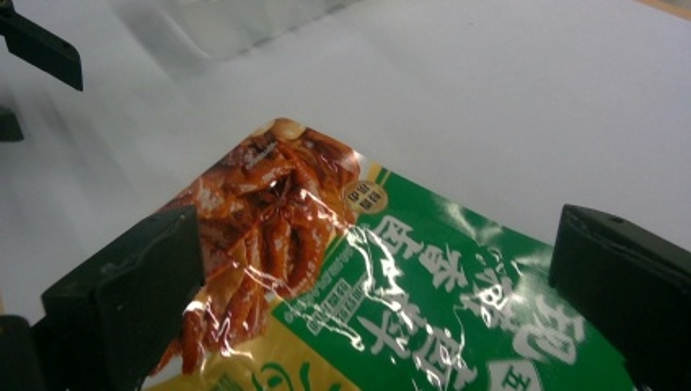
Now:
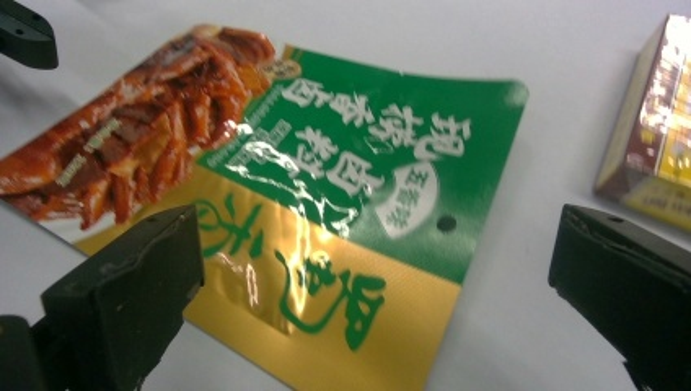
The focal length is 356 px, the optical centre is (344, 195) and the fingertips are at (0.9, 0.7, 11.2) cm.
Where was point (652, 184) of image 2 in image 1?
out of view
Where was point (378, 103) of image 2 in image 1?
[473, 263]
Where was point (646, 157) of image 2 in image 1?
out of view
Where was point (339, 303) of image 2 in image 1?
out of view
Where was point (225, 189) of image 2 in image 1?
[301, 356]
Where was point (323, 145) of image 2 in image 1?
[410, 315]
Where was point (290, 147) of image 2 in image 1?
[375, 311]
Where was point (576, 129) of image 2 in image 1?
out of view
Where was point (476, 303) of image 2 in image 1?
out of view
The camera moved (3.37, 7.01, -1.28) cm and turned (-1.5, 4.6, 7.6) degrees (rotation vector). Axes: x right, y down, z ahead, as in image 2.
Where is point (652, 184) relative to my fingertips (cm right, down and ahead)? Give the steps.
In image 1: out of view, so can't triangulate
Depth ≈ 14.4 cm
Right of the camera = (x − centre x) × depth ÷ focal length = (652 − 344) × 14.4 ÷ 356 = 12.5 cm
Down from the camera = (y − centre y) × depth ÷ focal length = (184 − 195) × 14.4 ÷ 356 = -0.4 cm
Offset = (right, down, depth) − fingertips = (12.5, -0.4, 14.4) − (0.9, 0.7, 11.2) = (11.6, -1.1, 3.2) cm
Between the fingers? no
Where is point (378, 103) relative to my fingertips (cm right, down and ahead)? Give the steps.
In image 1: (473, 263)
Lens distortion: small
Without the rotation = (473, 263) rotated by (1.5, -4.6, -7.6) degrees = (448, 237)
Parallax in y = 237 − 103 = 134 px
Pixels from centre = 237 − 195 = 42 px
Depth = (focal length × move down − pixels from centre × move ahead) ÷ parallax = (356 × 7.01 − 42 × (-1.28)) ÷ 134 = (2495.56 − (-53.76)) ÷ 134 = 2549.32 ÷ 134 = 19.0 cm
Right of the camera = (x − centre x) × depth ÷ focal length = (378 − 344) × 19.0 ÷ 356 = 1.8 cm
Down from the camera = (y − centre y) × depth ÷ focal length = (103 − 195) × 19.0 ÷ 356 = -4.9 cm
Offset = (right, down, depth) − fingertips = (1.8, -4.9, 19.0) − (0.9, 0.7, 11.2) = (0.9, -5.6, 7.8) cm
Between the fingers? no
